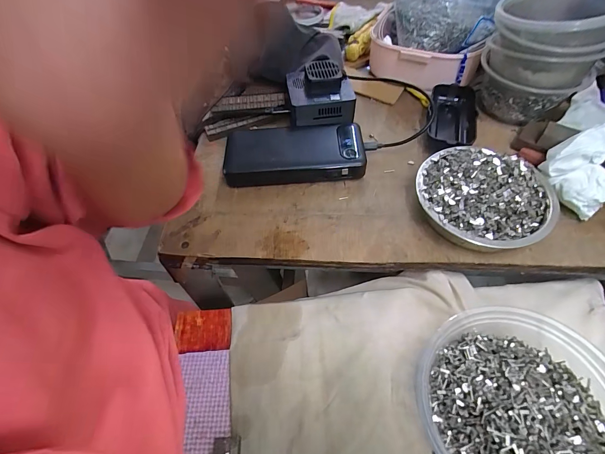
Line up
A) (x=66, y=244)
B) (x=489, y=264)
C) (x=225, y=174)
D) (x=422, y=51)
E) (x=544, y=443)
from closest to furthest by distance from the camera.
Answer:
(x=66, y=244)
(x=544, y=443)
(x=489, y=264)
(x=225, y=174)
(x=422, y=51)

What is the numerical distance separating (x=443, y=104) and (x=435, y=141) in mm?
99

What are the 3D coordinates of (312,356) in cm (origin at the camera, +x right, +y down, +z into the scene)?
(0.8, 11.1, 27.3)

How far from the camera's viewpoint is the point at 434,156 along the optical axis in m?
0.332

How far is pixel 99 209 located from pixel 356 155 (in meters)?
0.240

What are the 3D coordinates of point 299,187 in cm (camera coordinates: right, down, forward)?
(-0.4, -4.3, 35.3)

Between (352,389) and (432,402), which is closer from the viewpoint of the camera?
(432,402)

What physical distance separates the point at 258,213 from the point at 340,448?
0.708 ft

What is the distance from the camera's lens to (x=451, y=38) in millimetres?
395

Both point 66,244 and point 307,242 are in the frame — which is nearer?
point 66,244

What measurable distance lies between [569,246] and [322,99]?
286 millimetres

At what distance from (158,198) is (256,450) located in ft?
0.642

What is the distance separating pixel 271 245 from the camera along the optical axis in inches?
12.29

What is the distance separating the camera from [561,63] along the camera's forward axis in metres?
0.320

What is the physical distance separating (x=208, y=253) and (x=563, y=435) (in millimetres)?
300

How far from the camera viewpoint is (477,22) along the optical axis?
393 mm

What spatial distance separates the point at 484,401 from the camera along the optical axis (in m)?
0.217

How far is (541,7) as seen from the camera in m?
0.365

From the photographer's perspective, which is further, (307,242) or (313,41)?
(313,41)

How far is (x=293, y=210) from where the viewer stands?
1.090 feet

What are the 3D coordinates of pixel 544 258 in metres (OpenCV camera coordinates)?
(0.219, 0.028, 0.289)

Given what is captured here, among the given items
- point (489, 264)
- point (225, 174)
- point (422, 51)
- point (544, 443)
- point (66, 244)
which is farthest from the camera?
point (422, 51)

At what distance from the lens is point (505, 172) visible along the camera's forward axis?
0.310 m
